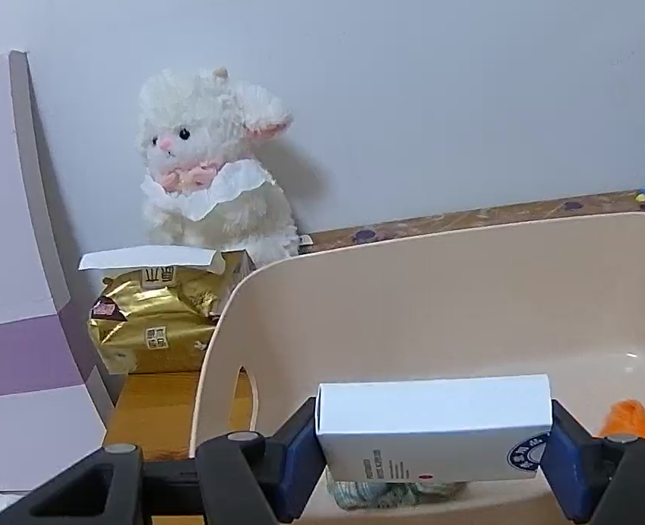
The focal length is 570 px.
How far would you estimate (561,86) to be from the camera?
568 millimetres

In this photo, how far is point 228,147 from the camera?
50.5cm

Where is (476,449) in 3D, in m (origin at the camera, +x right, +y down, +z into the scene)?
(0.035, 0.043, 0.123)

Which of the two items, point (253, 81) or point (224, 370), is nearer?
point (224, 370)

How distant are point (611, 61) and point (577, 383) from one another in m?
0.40

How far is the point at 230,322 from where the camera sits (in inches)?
12.19

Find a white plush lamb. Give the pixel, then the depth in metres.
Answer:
[213,167], 0.506 metres

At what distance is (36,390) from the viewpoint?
0.61m

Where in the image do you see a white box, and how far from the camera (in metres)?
[434,437], 0.122 metres

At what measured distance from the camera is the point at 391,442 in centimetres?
12.4

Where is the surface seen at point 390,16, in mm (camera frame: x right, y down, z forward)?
(61, -251, 540)

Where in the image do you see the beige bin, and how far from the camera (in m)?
(510, 304), 0.358 m

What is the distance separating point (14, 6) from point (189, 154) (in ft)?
0.98

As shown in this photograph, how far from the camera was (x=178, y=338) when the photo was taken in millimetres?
442

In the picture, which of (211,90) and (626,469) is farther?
(211,90)

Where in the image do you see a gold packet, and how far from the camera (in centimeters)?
(159, 312), 45.5 centimeters

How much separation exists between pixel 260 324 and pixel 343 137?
1.034 feet

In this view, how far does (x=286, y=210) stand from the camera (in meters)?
0.57

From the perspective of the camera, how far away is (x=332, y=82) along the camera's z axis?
22.55 inches

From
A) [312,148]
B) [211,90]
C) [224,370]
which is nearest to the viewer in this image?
[224,370]

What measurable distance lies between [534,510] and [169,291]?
35.9cm
